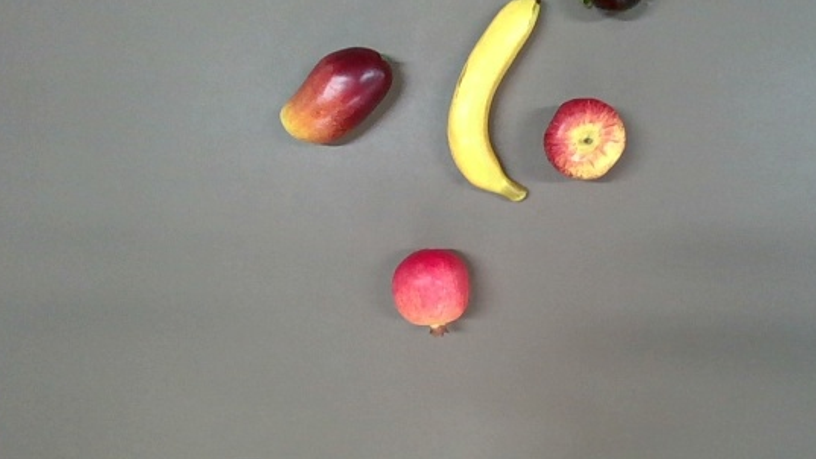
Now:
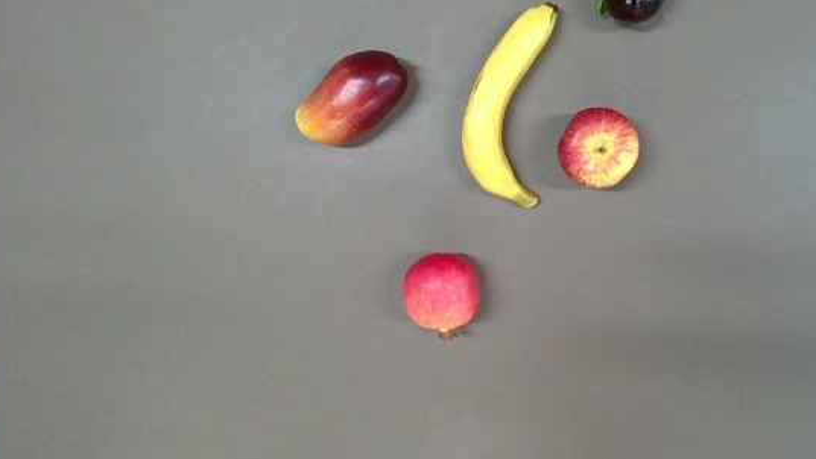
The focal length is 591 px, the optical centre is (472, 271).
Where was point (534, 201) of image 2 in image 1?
[522, 194]
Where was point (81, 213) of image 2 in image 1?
[71, 218]
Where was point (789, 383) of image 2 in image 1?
[784, 372]
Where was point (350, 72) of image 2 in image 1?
[333, 69]
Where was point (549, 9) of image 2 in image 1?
[531, 1]
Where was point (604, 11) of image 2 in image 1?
[586, 1]
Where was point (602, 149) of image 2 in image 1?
[588, 140]
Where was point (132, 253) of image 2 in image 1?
[124, 257]
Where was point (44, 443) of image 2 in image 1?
[43, 448]
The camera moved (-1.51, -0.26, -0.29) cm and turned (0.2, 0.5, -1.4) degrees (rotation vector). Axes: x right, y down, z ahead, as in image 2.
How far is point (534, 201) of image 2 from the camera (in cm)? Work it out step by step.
Match in image 1: (522, 194)
Lens distortion: small
Corrected for the turn = (522, 194) rotated by (-0.2, -0.5, 1.4) degrees = (519, 197)
Parallax in x = 519 − 534 = -15 px
Pixels from centre = 519 − 472 = 47 px
Depth = (focal length × move right − pixels from centre × move ahead) / parallax = (591 × (-1.51) − 47 × (-0.29)) / (-15) = (-892.41 − (-13.63)) / (-15) = -878.78 / (-15) = 58.6 cm
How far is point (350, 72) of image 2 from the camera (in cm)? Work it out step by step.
Match in image 1: (333, 69)
Lens distortion: small
Corrected for the turn = (333, 69) rotated by (-0.2, -0.5, 1.4) degrees = (333, 67)
Parallax in x = 333 − 350 = -17 px
Pixels from centre = 333 − 472 = -139 px
Depth = (focal length × move right − pixels from centre × move ahead) / parallax = (591 × (-1.51) − (-139) × (-0.29)) / (-17) = (-892.41 − 40.31) / (-17) = -932.72 / (-17) = 54.9 cm
